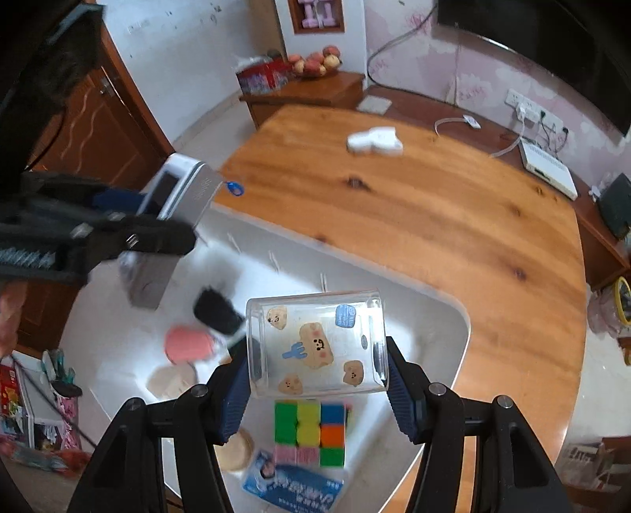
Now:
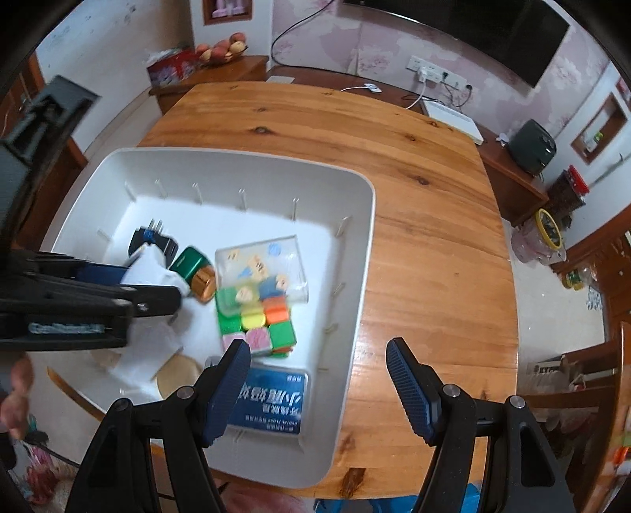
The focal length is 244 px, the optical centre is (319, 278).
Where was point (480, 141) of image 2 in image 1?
[574, 195]
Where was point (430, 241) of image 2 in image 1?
[511, 355]
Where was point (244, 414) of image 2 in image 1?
[278, 497]
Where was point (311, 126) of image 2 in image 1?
[411, 185]
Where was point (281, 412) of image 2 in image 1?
[311, 505]
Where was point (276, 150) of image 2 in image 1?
[369, 215]
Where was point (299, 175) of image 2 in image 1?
[391, 285]
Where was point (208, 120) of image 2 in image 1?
[295, 157]
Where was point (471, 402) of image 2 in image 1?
on the gripper
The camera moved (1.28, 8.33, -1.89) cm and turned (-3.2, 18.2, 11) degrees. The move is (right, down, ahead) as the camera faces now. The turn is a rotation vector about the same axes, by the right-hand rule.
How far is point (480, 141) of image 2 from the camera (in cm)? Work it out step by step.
Match in image 1: (574, 195)
Lens distortion: too large to triangulate
Depth ~ 85.3 cm
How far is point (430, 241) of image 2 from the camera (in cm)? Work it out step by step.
Match in image 1: (511, 355)
Lens distortion: too large to triangulate
Depth ~ 27.9 cm
